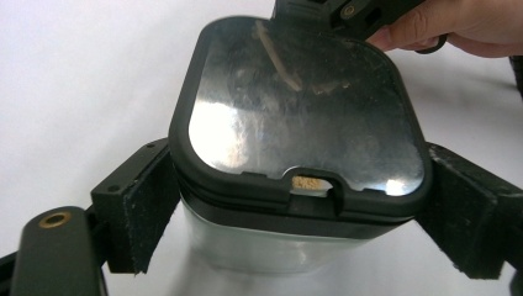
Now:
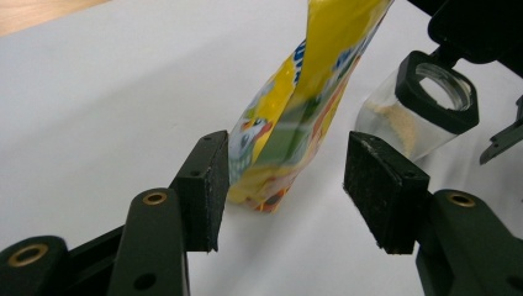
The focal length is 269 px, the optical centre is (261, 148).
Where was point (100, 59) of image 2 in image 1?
out of view
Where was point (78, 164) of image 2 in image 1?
out of view
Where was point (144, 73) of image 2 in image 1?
out of view
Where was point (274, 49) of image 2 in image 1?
[14, 129]
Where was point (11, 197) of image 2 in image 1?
out of view
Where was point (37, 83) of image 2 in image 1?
out of view
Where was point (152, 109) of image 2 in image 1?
out of view
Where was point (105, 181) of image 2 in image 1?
out of view
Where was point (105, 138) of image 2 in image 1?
out of view
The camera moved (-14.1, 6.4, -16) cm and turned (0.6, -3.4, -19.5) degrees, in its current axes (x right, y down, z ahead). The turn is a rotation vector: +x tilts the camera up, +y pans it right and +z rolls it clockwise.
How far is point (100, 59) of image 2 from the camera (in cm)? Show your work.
Same point in image 1: out of view, so can't triangulate
Depth by eye: about 24.9 cm
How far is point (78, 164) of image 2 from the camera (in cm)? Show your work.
Same point in image 1: out of view, so can't triangulate
Depth by eye: about 19.7 cm
